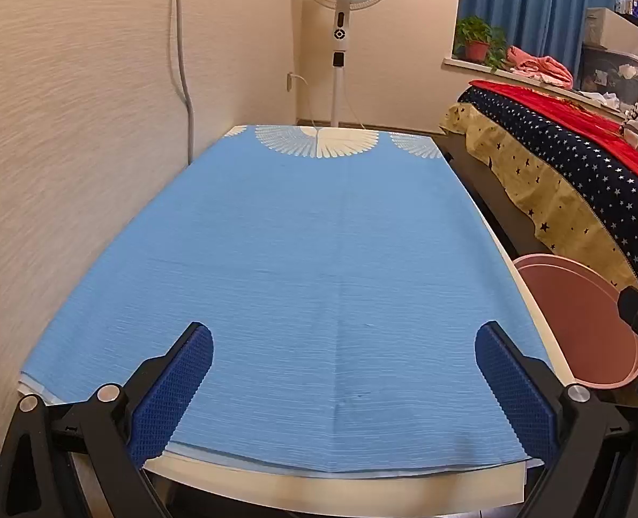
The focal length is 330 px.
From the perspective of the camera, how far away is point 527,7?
4.781ft

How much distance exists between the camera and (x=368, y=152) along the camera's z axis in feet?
1.984

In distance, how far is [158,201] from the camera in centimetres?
41.1

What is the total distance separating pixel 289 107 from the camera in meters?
1.388

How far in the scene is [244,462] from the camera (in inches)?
7.03

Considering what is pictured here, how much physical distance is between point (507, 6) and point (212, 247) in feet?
8.296

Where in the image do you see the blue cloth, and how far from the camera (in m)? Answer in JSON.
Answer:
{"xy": [308, 268], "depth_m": 0.333}

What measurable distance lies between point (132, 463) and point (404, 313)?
26.4cm

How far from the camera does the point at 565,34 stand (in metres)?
1.502

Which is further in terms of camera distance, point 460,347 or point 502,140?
point 502,140

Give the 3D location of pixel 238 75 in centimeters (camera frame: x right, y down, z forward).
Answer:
(-19.6, -42.2, 66.9)

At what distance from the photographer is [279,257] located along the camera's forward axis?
1.132ft

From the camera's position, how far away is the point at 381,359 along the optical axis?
0.811 ft

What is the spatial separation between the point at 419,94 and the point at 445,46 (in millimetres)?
305

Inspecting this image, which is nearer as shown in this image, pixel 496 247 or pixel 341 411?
pixel 341 411

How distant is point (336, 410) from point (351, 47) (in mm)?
1622

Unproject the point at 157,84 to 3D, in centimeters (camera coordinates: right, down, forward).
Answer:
(-22.6, -23.0, 36.6)

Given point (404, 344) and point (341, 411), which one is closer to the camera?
point (341, 411)
